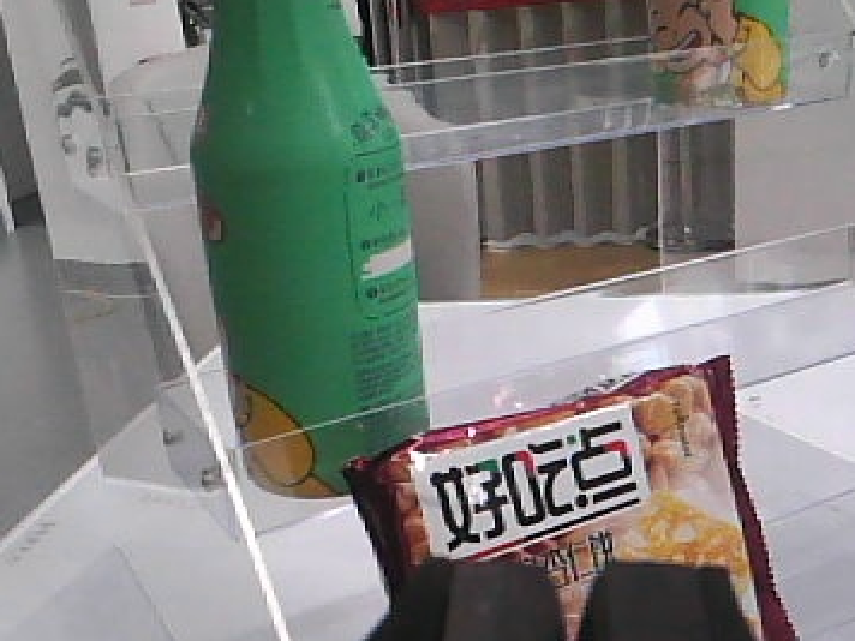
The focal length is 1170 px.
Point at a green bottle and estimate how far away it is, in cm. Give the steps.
Location: (299, 150)
Opposite edges: (194, 184), (402, 159)
Apparent size = √((402 - 194)² + (184 - 159)²) = 209 px
Real size ≈ 6.4 cm
Distance = focal length × real size / apparent size = 1170 × 6.4 / 209 = 35.8 cm
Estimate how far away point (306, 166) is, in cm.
35.4
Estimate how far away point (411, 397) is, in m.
0.396
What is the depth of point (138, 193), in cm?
41.4
